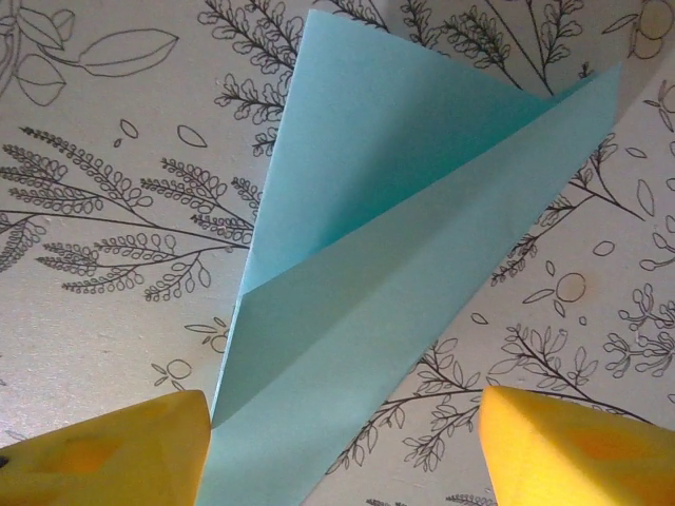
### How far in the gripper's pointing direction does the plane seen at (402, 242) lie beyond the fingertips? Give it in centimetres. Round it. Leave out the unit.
2

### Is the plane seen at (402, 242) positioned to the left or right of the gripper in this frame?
right

